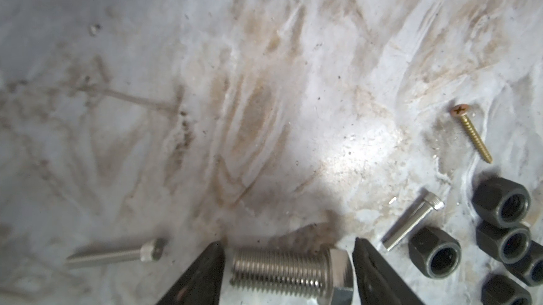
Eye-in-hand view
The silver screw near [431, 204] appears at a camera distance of 10 cm.
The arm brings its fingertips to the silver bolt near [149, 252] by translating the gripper 6 cm to the left, 1 cm up and 0 cm back.
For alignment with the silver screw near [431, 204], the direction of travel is right.
